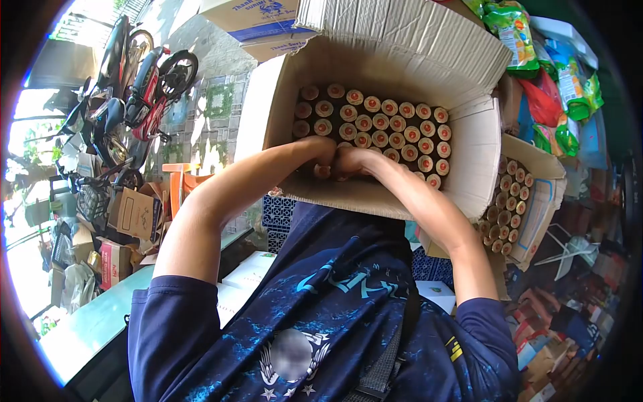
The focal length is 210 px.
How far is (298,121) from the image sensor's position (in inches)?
21.27

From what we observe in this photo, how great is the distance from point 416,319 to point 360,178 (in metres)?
0.460

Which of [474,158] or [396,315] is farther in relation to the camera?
[474,158]

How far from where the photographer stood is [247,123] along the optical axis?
374mm

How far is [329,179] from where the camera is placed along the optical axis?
0.561 m

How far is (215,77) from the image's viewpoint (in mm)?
1398

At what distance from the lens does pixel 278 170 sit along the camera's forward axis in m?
0.297

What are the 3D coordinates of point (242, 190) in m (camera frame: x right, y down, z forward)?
(-0.101, -0.014, 0.248)

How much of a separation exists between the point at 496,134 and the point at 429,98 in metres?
0.232

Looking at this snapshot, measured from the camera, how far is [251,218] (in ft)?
5.189

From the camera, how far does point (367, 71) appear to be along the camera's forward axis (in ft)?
1.440

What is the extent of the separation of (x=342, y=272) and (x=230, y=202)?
16.5cm

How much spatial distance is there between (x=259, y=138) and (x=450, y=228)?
13.88 inches

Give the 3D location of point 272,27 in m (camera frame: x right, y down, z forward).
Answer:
(-0.141, -0.497, 0.416)

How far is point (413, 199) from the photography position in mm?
324

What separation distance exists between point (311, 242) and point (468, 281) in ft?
0.790

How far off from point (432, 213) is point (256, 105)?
1.208 ft

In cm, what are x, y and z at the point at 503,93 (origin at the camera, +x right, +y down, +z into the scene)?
(58.5, -34.8, 39.5)

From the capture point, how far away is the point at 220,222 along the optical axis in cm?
22.5
